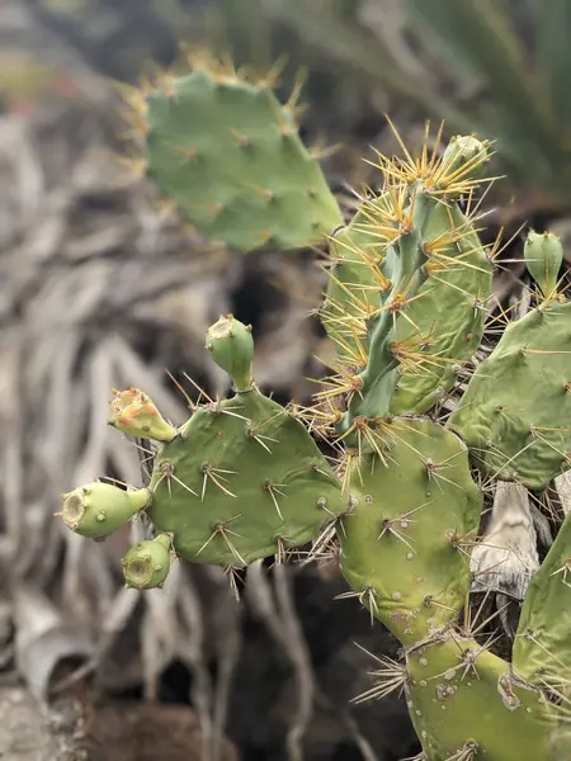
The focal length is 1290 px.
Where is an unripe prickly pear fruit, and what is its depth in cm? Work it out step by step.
Location: (102, 509)
Edges: (59, 515), (150, 499)
Apparent size = sqrt((150 - 59)^2 + (515 - 499)^2) = 92 px
True size ≈ 5.8 cm
Depth = focal length * true size / apparent size = 1290 * 5.8 / 92 = 81.3 cm
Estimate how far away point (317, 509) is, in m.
0.897
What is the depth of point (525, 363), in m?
0.945
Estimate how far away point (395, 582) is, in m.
0.903
